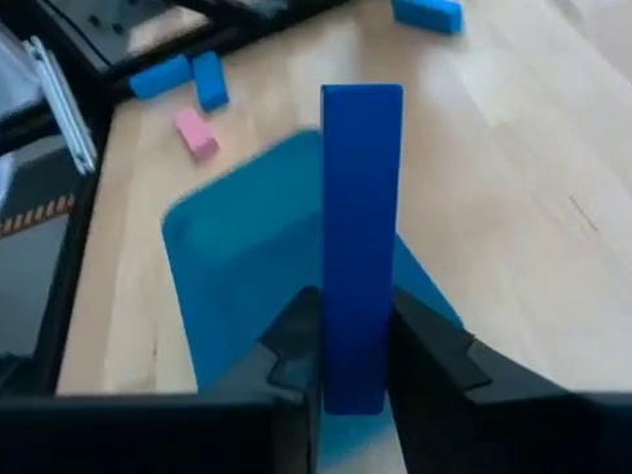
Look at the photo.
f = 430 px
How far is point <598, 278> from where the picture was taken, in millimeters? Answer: ~234 millimeters
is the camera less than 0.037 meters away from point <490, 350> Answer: no
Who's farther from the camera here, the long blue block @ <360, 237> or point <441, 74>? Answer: point <441, 74>
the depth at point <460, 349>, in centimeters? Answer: ~7.1 centimeters
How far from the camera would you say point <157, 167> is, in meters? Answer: ~0.427 meters
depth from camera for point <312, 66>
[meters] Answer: ~0.430 meters
